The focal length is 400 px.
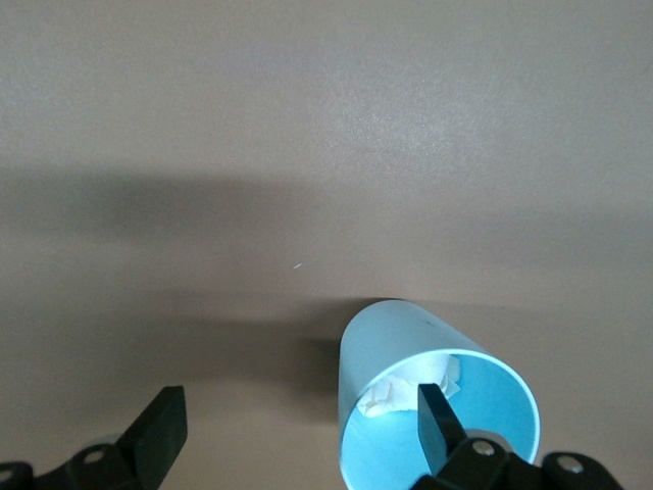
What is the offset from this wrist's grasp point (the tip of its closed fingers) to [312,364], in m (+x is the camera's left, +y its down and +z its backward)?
(-0.002, 0.005, -0.054)

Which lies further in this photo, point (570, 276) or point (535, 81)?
point (570, 276)

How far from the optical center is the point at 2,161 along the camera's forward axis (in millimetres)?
183

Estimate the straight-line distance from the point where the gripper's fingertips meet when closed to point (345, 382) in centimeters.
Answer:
1.8

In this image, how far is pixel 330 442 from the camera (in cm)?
22.9

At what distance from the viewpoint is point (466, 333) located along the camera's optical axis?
222mm

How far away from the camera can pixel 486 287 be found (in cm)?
21.7

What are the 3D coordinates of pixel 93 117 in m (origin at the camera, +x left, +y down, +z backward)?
(0.110, -0.060, -0.183)

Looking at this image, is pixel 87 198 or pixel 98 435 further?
pixel 98 435

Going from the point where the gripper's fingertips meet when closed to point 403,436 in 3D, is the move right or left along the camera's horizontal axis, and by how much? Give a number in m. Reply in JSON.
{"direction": "right", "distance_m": 0.048}

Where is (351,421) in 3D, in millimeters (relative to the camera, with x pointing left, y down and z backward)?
(-11, 86, -195)

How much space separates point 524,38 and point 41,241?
257 millimetres

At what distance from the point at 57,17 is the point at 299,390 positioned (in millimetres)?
214

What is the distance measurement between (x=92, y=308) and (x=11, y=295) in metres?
0.039

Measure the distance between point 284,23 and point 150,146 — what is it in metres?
0.085

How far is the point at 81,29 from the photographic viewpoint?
174 mm

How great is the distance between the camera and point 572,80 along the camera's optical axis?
197 mm

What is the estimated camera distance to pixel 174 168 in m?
0.190

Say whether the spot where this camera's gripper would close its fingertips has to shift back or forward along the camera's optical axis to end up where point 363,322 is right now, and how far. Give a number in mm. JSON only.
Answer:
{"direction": "forward", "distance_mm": 33}

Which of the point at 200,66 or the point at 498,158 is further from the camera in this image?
the point at 498,158

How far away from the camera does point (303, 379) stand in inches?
8.62

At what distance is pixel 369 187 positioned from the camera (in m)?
0.200

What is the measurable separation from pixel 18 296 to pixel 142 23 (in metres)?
0.146

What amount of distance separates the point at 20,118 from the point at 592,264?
0.300 metres

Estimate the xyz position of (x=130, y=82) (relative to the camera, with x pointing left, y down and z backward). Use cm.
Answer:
(9.2, -7.6, -18.1)
